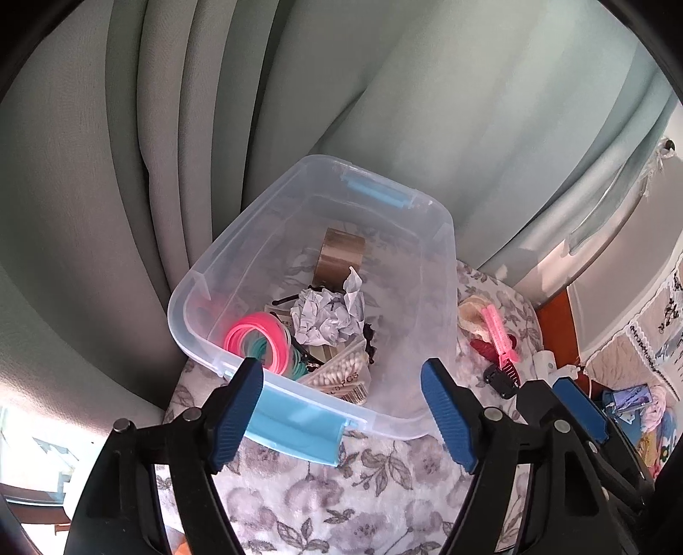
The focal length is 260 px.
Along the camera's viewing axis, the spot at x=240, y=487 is 8 inches out.
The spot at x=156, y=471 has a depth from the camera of 7 inches.
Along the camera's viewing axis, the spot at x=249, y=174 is 17 inches out.
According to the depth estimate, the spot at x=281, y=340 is 9 inches from the camera.
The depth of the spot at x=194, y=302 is 7 inches.
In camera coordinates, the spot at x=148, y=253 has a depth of 9 inches.
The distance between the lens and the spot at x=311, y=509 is 8 inches.
